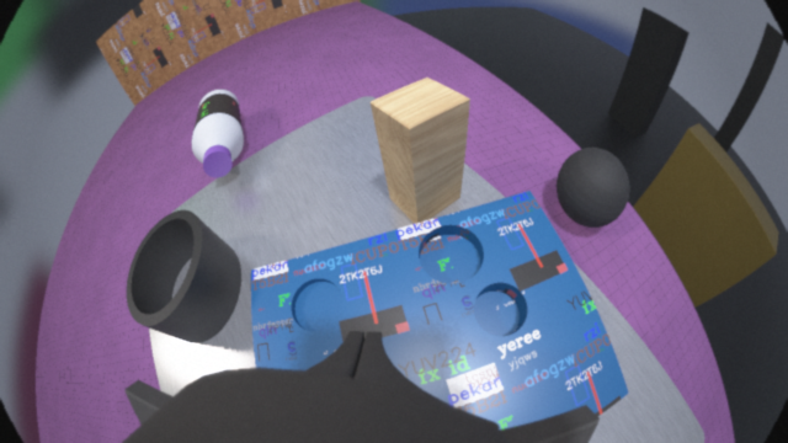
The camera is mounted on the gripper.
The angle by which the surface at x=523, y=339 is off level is 0 degrees.
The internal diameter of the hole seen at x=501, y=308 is 30 mm.
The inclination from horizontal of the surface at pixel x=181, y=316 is 90 degrees.
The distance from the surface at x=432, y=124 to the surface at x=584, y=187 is 103 mm.
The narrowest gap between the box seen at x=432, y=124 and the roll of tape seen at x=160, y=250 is 129 mm.
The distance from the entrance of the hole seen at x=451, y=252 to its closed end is 12 mm.
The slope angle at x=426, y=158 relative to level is 90 degrees.
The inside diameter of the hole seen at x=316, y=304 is 32 mm.
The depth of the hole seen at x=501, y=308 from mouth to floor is 15 mm.
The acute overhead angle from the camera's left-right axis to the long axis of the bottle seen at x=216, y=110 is 60 degrees.
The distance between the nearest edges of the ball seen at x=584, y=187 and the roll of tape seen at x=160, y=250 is 236 mm.
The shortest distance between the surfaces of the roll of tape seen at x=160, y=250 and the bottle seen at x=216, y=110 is 60 mm.
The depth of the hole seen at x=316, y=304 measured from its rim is 5 mm.
